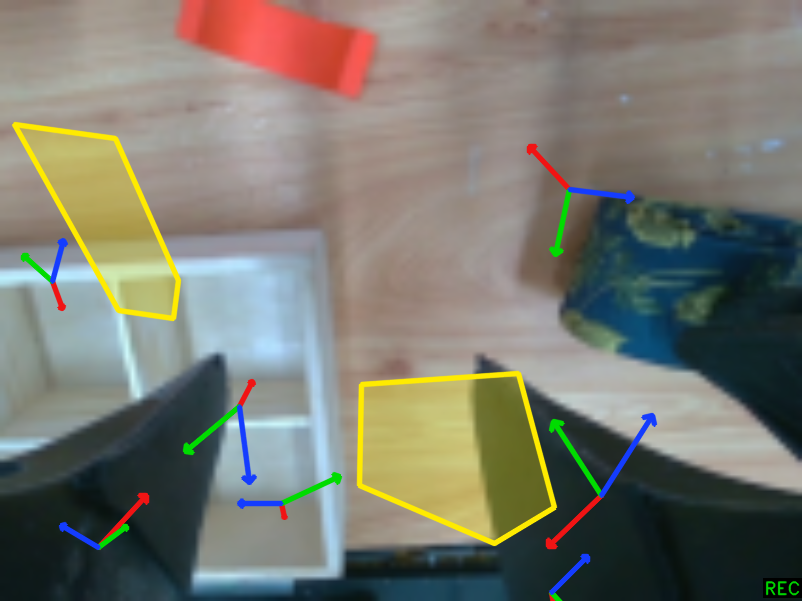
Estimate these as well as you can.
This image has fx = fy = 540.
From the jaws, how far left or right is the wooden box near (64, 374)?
6 inches left
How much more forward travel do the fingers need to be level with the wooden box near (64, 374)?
3 inches
